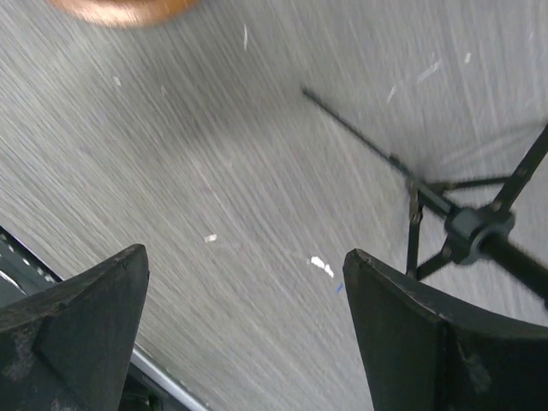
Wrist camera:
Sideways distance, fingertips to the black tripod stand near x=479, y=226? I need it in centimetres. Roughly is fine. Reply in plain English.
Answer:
12 centimetres right or so.
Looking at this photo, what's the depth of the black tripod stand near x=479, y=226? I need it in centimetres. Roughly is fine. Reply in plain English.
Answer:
I'd say 19 centimetres.
